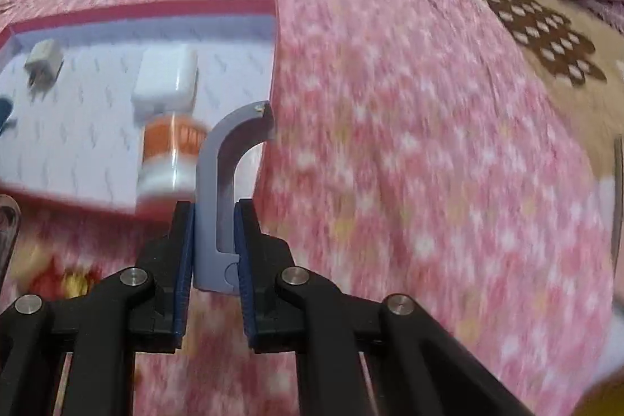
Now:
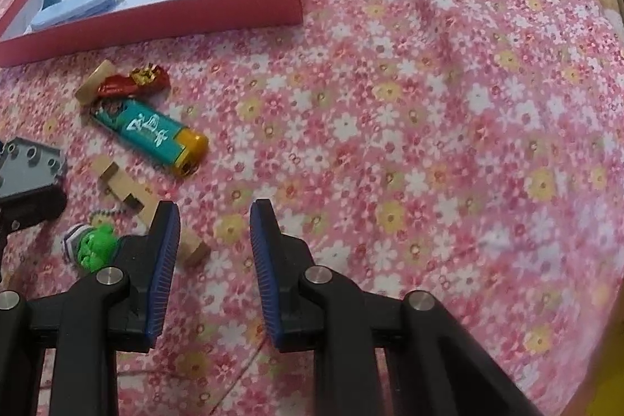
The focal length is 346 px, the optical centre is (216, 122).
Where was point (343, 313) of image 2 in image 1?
on the gripper
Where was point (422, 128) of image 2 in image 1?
hidden
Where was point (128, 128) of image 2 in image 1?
hidden
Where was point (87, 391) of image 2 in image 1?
on the gripper
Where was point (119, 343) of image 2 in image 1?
on the gripper
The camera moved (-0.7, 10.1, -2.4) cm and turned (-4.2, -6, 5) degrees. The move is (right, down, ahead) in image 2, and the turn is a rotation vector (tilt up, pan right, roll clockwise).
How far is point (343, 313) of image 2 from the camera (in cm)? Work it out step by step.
In image 1: it moves with the camera, so can't triangulate
Depth by eye ≈ 6.3 cm
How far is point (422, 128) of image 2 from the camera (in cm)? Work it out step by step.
In image 1: hidden, so can't triangulate
Depth by eye ≈ 13.4 cm
